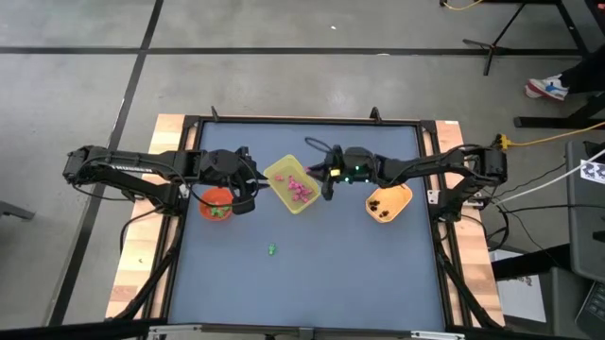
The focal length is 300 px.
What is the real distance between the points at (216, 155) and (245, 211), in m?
0.179
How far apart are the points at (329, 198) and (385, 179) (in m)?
0.167
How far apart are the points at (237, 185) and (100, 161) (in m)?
0.315
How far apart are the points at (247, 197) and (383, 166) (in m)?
0.383
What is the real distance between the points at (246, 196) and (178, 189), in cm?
30.1
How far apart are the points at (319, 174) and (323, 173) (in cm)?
1.4
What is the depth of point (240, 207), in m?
0.784
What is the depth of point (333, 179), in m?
0.908
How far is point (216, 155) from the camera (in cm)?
69.1
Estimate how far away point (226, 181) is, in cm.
77.2
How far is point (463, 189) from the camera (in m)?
0.806
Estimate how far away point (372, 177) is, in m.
0.819
